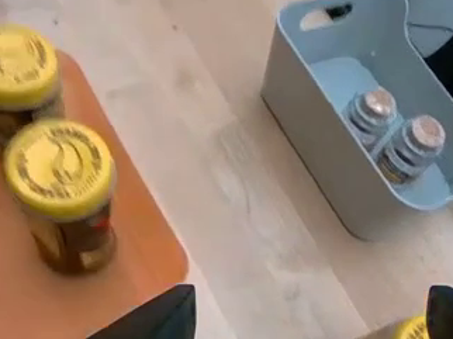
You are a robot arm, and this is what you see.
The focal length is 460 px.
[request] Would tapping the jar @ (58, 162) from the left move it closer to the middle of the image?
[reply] yes
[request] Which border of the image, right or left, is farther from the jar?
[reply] right
